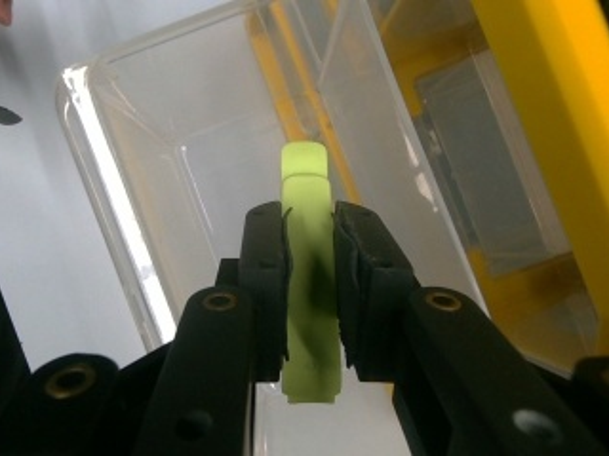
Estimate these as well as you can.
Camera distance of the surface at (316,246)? Its depth is about 0.111 metres.
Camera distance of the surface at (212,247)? Its depth is about 0.383 metres.
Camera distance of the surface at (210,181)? Its depth is about 0.383 metres.
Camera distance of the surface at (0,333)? Its depth is about 0.415 metres.
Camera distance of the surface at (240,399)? Its depth is about 0.051 metres.
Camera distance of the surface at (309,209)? Its depth is about 0.115 metres.
